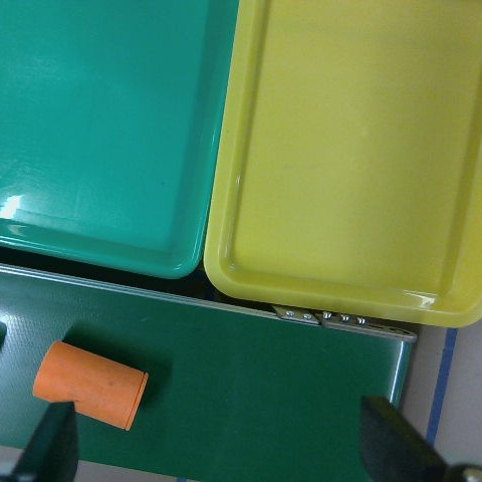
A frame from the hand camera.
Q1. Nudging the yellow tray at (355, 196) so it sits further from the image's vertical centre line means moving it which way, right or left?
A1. right

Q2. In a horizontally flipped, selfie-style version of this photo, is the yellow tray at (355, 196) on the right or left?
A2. left

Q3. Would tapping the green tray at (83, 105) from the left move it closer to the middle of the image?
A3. yes

